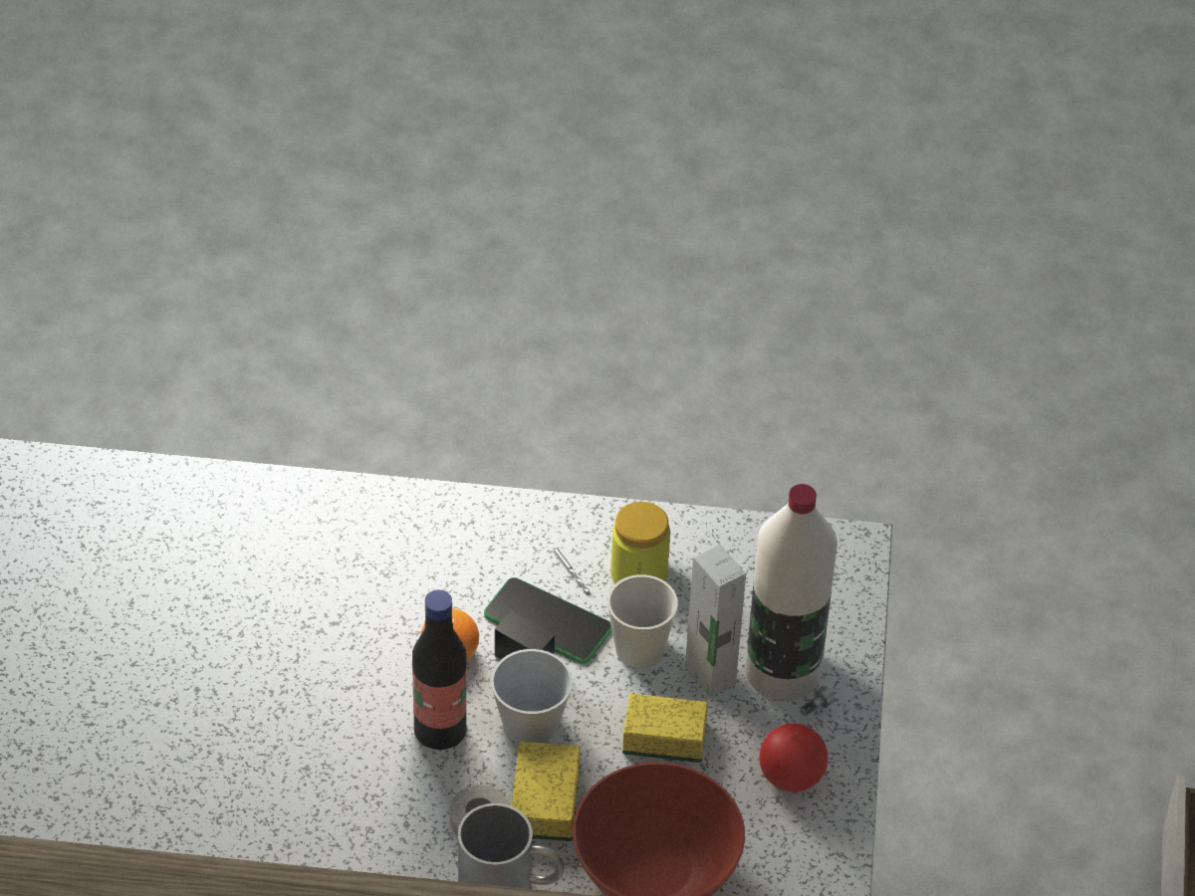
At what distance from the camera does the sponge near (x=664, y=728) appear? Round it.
Along the camera's viewing axis, the sponge near (x=664, y=728) is 12ft out.
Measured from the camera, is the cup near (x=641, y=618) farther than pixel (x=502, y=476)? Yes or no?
no
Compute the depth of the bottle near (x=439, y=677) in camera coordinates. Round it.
The bottle near (x=439, y=677) is at a depth of 12ft.
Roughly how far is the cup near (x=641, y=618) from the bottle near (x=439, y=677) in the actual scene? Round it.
The cup near (x=641, y=618) and the bottle near (x=439, y=677) are 1ft apart.
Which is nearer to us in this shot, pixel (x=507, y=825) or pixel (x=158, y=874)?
Measured from the camera, the closer of pixel (x=507, y=825) and pixel (x=158, y=874) is pixel (x=158, y=874).
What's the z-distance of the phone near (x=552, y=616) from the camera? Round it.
The distance between the lens and the phone near (x=552, y=616) is 13ft.
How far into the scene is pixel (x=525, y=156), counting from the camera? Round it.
Relative to the camera, pixel (x=525, y=156) sits at a depth of 17ft.
